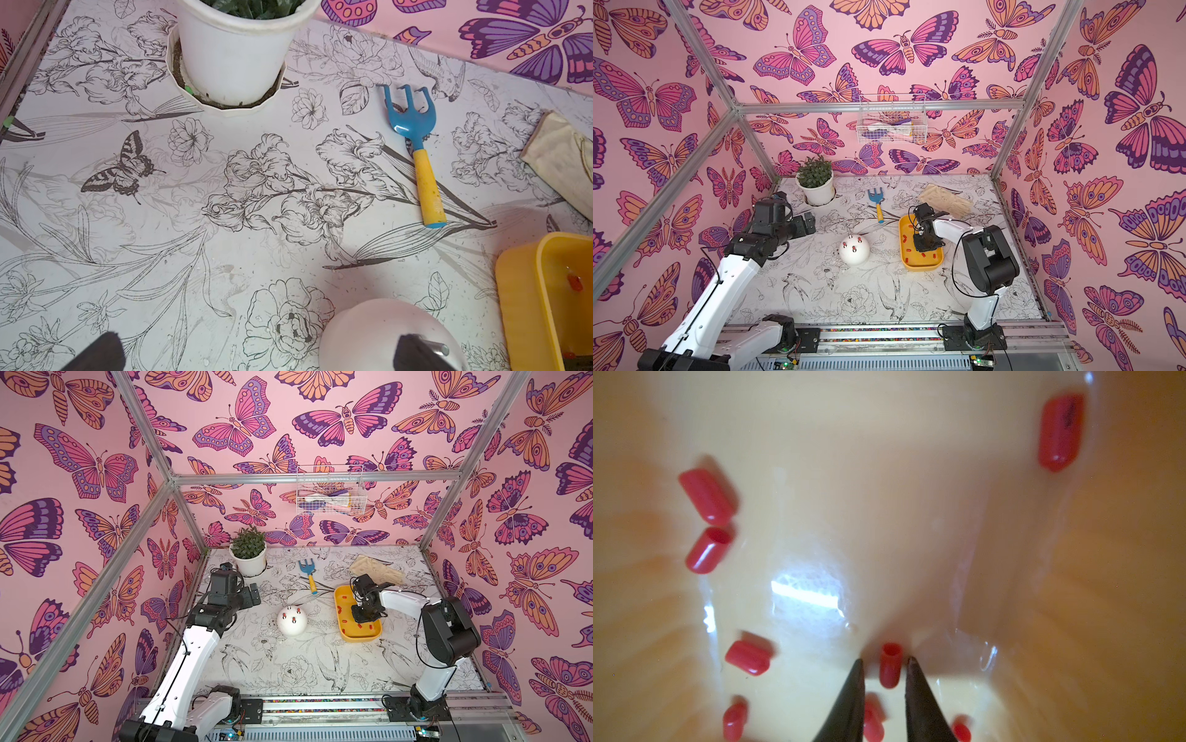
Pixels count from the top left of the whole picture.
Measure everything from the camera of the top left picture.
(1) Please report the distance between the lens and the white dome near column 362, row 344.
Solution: Along the camera's viewing axis, the white dome near column 362, row 344 is 9.4 in out.
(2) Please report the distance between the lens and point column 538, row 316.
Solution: Along the camera's viewing axis, point column 538, row 316 is 13.2 in out.
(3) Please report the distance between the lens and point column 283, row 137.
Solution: Along the camera's viewing axis, point column 283, row 137 is 15.1 in out.
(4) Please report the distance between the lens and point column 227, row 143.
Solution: Along the camera's viewing axis, point column 227, row 143 is 14.0 in out.
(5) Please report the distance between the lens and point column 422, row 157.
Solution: Along the camera's viewing axis, point column 422, row 157 is 16.4 in out.
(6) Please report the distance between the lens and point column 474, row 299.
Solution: Along the camera's viewing axis, point column 474, row 299 is 15.2 in out.
